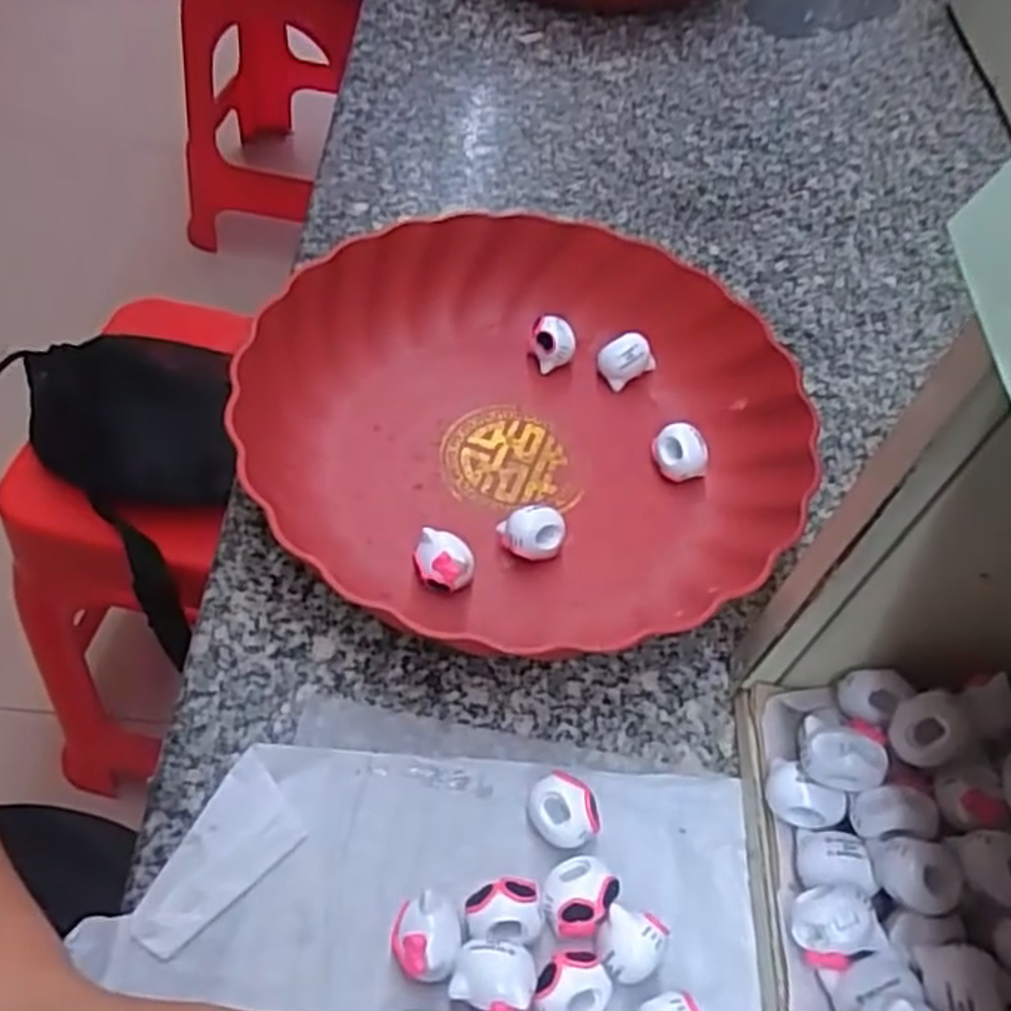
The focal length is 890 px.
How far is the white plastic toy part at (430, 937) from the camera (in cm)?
28.6
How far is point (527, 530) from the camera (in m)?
0.370
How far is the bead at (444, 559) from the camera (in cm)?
36.9
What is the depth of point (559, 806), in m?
0.302
